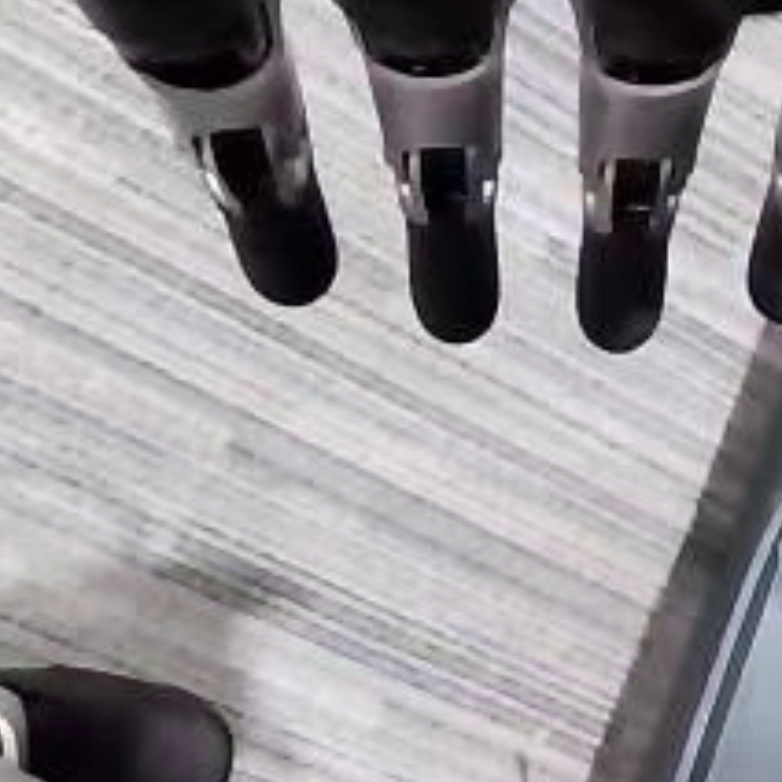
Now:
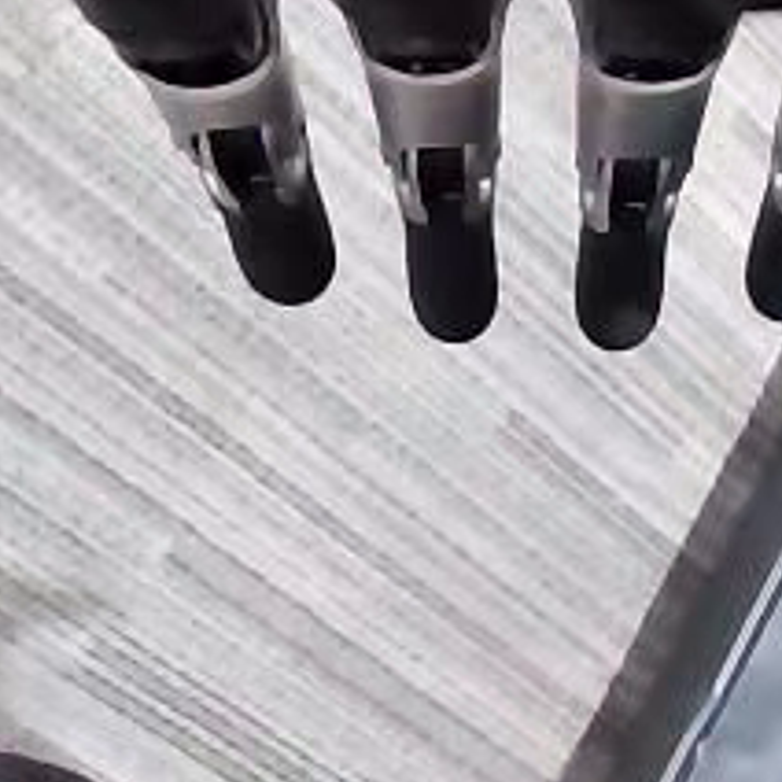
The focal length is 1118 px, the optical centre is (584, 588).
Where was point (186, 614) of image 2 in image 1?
[260, 496]
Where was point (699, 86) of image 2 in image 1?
on the gripper
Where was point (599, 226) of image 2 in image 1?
on the gripper
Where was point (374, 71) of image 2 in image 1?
on the gripper
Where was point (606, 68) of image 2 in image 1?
on the gripper
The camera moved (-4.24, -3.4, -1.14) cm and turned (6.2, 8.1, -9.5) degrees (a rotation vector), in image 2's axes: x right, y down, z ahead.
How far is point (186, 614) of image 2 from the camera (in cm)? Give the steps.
Match in image 1: (260, 496)
Lens distortion: small
Corrected for the turn = (260, 496) rotated by (-6.2, -8.1, 9.5) degrees = (94, 547)
Parallax in x = 94 - 186 = -92 px
Pixels from centre = 94 - 584 = -490 px
Depth = (focal length * move right - pixels from centre * move ahead) / parallax = (1118 * (-4.24) - (-490) * (-1.14)) / (-92) = (-4740.32 - 558.6) / (-92) = -5298.92 / (-92) = 57.6 cm
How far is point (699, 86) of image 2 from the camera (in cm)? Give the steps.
Match in image 1: it moves with the camera, so can't triangulate
Depth ≈ 13.1 cm
